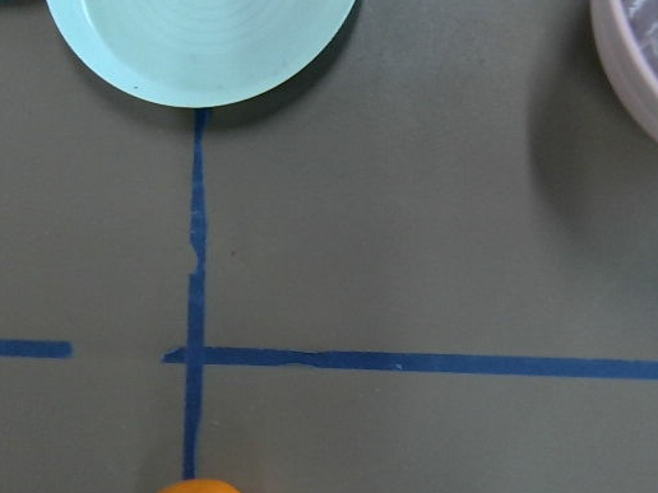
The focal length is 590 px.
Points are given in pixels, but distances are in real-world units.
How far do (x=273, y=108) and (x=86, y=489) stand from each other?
24.3 centimetres

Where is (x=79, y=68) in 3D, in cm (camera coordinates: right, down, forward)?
(-14.8, -10.6, 34.8)

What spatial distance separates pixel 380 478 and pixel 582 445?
4.25 inches

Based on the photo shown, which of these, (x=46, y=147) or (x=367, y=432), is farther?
(x=46, y=147)

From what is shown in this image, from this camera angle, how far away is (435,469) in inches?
12.61

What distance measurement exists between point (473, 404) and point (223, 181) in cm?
18.5

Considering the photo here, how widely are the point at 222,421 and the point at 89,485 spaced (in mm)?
86

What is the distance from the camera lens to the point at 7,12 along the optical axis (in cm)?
35.4

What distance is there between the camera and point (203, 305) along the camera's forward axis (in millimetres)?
336

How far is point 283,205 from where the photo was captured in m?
0.333

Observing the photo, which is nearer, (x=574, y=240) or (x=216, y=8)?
(x=574, y=240)

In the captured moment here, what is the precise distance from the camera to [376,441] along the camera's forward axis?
1.063 ft

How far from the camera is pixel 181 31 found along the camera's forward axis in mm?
338

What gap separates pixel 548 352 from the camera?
0.316 m

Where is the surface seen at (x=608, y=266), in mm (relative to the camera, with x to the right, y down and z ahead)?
(149, 11, 314)

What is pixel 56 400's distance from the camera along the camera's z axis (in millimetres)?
343

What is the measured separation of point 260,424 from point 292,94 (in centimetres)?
18.7

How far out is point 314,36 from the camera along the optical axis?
0.326 metres

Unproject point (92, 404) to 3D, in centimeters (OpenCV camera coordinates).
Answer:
(-13.6, 9.1, 34.1)

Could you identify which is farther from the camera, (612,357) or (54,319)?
(54,319)

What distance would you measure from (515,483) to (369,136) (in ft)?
0.666
